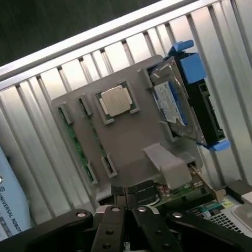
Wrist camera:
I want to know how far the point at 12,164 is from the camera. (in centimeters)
36.1
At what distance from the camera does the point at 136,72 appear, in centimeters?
35.7
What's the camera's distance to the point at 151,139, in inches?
14.5
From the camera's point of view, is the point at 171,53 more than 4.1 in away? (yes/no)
yes
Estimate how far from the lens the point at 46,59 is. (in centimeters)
35.4
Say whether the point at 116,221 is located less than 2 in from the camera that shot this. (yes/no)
no
